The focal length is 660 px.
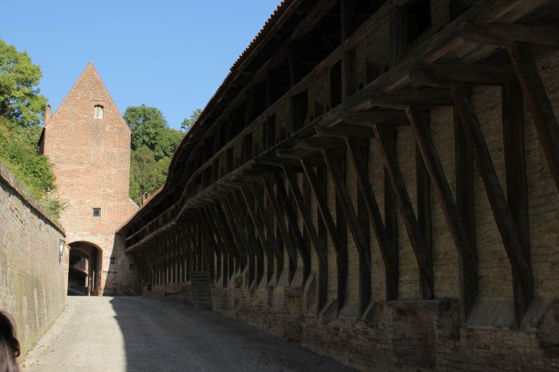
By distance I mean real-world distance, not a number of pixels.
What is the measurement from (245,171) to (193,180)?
22.8 feet

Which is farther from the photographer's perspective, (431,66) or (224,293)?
(224,293)

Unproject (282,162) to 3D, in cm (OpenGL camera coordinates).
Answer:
(6, 45, -1266)

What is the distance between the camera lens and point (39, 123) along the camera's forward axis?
44.7 metres

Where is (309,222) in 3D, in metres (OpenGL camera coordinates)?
(0.55, -0.68, -12.25)

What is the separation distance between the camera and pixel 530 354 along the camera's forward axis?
6.90 metres

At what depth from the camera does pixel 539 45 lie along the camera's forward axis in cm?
642

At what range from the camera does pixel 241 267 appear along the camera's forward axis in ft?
59.3

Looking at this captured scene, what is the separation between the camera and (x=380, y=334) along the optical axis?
32.7ft

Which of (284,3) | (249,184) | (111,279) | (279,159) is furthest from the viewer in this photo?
(111,279)

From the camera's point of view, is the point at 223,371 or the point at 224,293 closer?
the point at 223,371

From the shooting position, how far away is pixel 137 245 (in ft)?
117

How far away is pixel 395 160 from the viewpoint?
29.6ft

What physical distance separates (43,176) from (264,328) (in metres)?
18.4

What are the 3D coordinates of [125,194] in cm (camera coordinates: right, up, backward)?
(-926, -51, -3969)

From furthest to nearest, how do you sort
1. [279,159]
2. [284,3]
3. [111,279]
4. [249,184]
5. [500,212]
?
1. [111,279]
2. [249,184]
3. [279,159]
4. [284,3]
5. [500,212]

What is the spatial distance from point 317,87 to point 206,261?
1271 centimetres

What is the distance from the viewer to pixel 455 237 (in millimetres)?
8016

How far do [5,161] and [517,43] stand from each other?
20.4m

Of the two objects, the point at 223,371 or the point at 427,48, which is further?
the point at 223,371

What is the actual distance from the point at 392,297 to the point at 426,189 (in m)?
1.75

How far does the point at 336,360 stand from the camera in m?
11.3

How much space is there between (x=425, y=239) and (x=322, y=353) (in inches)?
147
